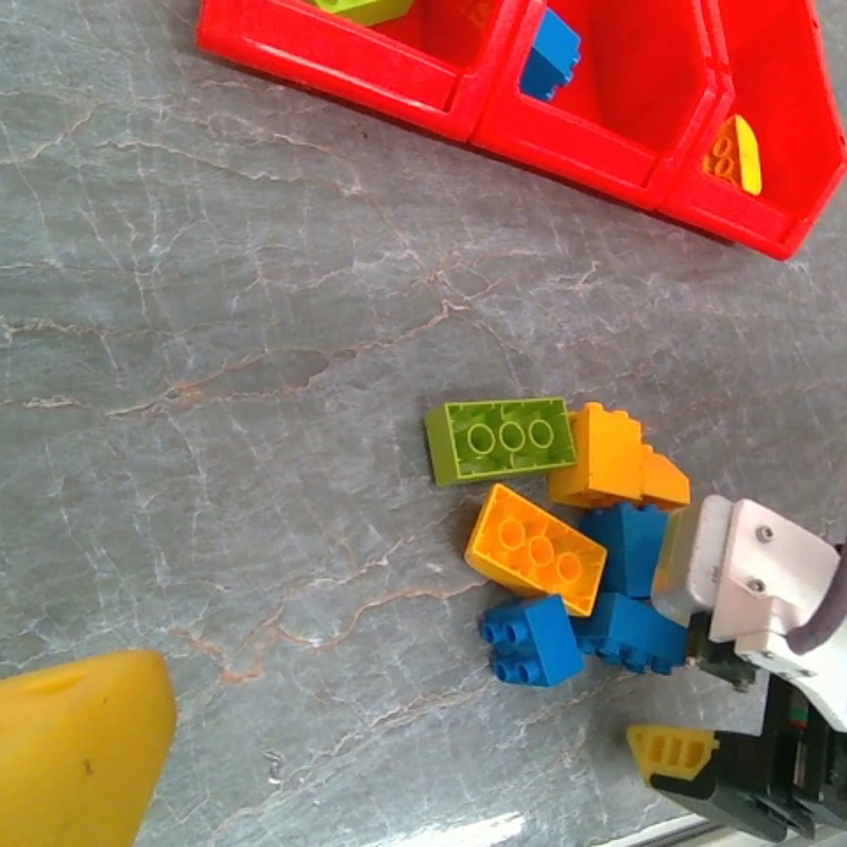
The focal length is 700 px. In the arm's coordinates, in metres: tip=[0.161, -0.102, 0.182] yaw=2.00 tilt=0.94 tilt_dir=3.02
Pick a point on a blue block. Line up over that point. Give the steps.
Blue block: pixel (532, 639)
Spot straight below the gripper: (211, 662)
Offset right in the picture ~ 0.112 m
Offset up in the picture ~ 0.007 m
Picture right, in the arm's axes = (cos(yaw), sin(yaw)) = (cos(2.00), sin(2.00)) = (-0.416, 0.909)
Picture up, in the arm's axes = (-sin(yaw), cos(yaw)) = (-0.909, -0.416)
Move = offset right * picture right + offset up * picture up = 0.112 * (-0.416, 0.909) + 0.007 * (-0.909, -0.416) = (-0.053, 0.099) m
Target = tip + move = (0.161, -0.102) + (-0.053, 0.099) = (0.108, -0.003) m
Length of the move = sqrt((-0.053)**2 + 0.099**2) = 0.112 m
Lined up before the move (within 0.02 m)? 0.112 >= 0.02, so no
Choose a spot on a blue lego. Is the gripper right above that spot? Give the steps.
Blue lego: pixel (625, 634)
Spot straight below the gripper: (211, 662)
Offset right in the picture ~ 0.159 m
Offset up in the picture ~ 0.010 m
Picture right, in the arm's axes = (cos(yaw), sin(yaw)) = (cos(2.00), sin(2.00)) = (-0.416, 0.909)
Picture up, in the arm's axes = (-sin(yaw), cos(yaw)) = (-0.909, -0.416)
Move = offset right * picture right + offset up * picture up = 0.159 * (-0.416, 0.909) + 0.010 * (-0.909, -0.416) = (-0.075, 0.140) m
Target = tip + move = (0.161, -0.102) + (-0.075, 0.140) = (0.086, 0.038) m
Length of the move = sqrt((-0.075)**2 + 0.140**2) = 0.159 m
Lined up (within 0.02 m)? 0.159 >= 0.02, so no
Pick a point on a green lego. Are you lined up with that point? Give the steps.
Green lego: pixel (493, 440)
Spot straight below the gripper: (211, 662)
Offset right in the picture ~ 0.099 m
Offset up in the picture ~ 0.088 m
Picture right, in the arm's axes = (cos(yaw), sin(yaw)) = (cos(2.00), sin(2.00)) = (-0.416, 0.909)
Picture up, in the arm's axes = (-sin(yaw), cos(yaw)) = (-0.909, -0.416)
Move = offset right * picture right + offset up * picture up = 0.099 * (-0.416, 0.909) + 0.088 * (-0.909, -0.416) = (-0.121, 0.053) m
Target = tip + move = (0.161, -0.102) + (-0.121, 0.053) = (0.040, -0.049) m
Length of the move = sqrt((-0.121)**2 + 0.053**2) = 0.132 m
Lined up (within 0.02 m)? 0.132 >= 0.02, so no
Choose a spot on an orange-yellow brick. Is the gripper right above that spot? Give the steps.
Orange-yellow brick: pixel (519, 547)
Spot straight below the gripper: (211, 662)
Offset right in the picture ~ 0.115 m
Offset up in the picture ~ 0.044 m
Picture right, in the arm's axes = (cos(yaw), sin(yaw)) = (cos(2.00), sin(2.00)) = (-0.416, 0.909)
Picture up, in the arm's axes = (-sin(yaw), cos(yaw)) = (-0.909, -0.416)
Move = offset right * picture right + offset up * picture up = 0.115 * (-0.416, 0.909) + 0.044 * (-0.909, -0.416) = (-0.088, 0.086) m
Target = tip + move = (0.161, -0.102) + (-0.088, 0.086) = (0.073, -0.016) m
Length of the move = sqrt((-0.088)**2 + 0.086**2) = 0.123 m
Lined up (within 0.02 m)? 0.123 >= 0.02, so no
